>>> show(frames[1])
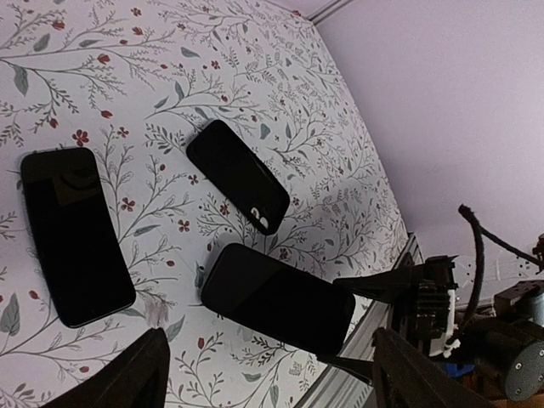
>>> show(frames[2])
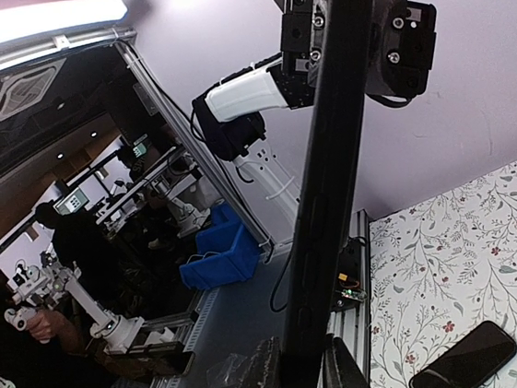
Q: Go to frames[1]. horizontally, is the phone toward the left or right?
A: left
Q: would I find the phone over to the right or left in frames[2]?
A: right
